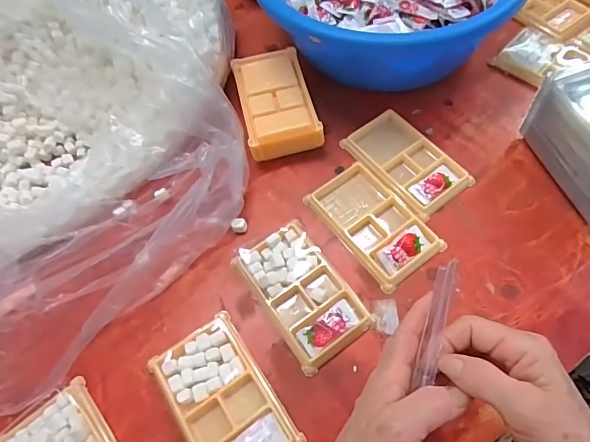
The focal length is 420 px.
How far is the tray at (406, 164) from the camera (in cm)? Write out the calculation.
Opposite edges: (366, 124), (451, 199)
Actual size: about 12.8 cm
Size in pixels = sqrt((451 - 366)^2 + (199 - 124)^2) = 113 px
Distance = focal length * actual size / size in pixels = 420 * 12.8 / 113 = 47.6 cm
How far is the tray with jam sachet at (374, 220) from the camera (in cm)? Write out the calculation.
Opposite edges: (335, 176), (416, 269)
Actual size: about 12.9 cm
Size in pixels = sqrt((416 - 335)^2 + (269 - 176)^2) = 123 px
Distance = focal length * actual size / size in pixels = 420 * 12.9 / 123 = 44.0 cm
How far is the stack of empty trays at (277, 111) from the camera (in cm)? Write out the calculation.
Opposite edges: (267, 53), (289, 154)
Actual size: about 12.6 cm
Size in pixels = sqrt((289 - 267)^2 + (154 - 53)^2) = 103 px
Distance = focal length * actual size / size in pixels = 420 * 12.6 / 103 = 51.4 cm
